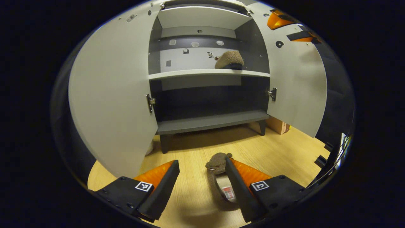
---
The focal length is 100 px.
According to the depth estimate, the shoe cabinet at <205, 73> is 0.294 meters from the camera.
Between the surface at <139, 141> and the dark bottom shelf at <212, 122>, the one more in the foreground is the surface at <139, 141>.
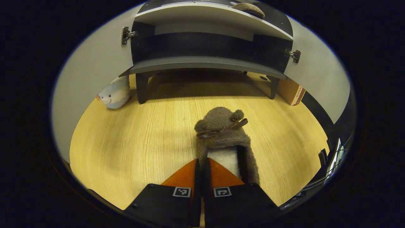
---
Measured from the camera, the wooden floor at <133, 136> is 0.197 meters away.
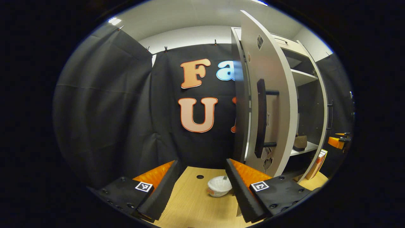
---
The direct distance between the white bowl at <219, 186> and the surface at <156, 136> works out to 0.707 meters.
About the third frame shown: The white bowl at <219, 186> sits 0.364 meters from the camera.
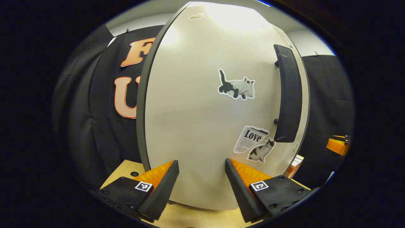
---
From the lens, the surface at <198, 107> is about 0.144 meters away.
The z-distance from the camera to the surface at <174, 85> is 0.139 meters.
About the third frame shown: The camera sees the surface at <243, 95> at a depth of 0.376 meters.
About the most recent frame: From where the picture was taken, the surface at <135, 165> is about 0.549 meters away.
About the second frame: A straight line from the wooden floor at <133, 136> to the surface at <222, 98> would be 0.282 meters long.
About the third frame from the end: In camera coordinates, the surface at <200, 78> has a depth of 0.400 meters.
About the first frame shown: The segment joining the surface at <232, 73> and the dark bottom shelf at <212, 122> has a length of 0.208 meters.
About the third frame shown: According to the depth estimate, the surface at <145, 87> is 0.803 meters from the camera.
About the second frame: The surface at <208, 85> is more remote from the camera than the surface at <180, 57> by 0.145 meters.
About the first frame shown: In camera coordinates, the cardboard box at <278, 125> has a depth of 0.419 meters.
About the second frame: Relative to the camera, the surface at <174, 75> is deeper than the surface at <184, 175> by 0.319 meters.
